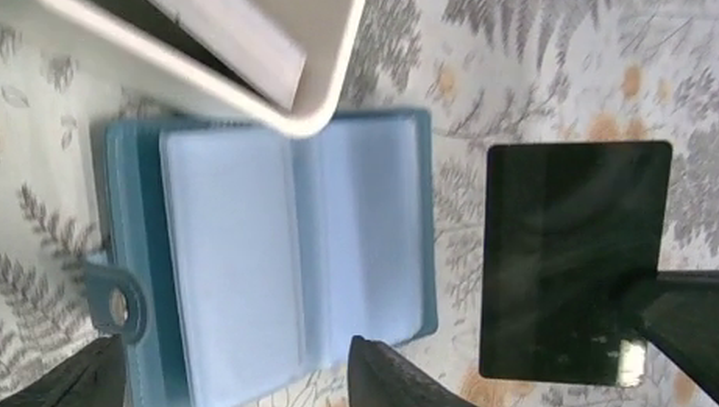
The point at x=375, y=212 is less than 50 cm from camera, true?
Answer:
Yes.
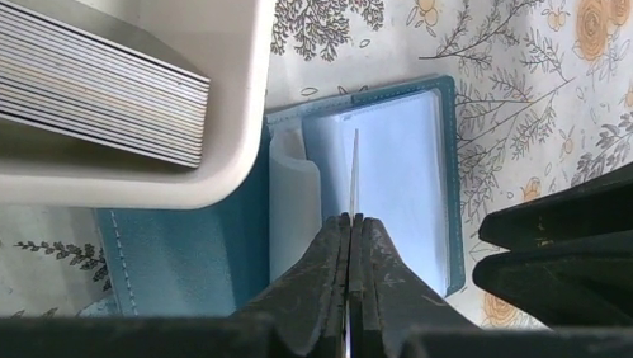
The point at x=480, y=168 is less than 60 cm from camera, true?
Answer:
Yes.
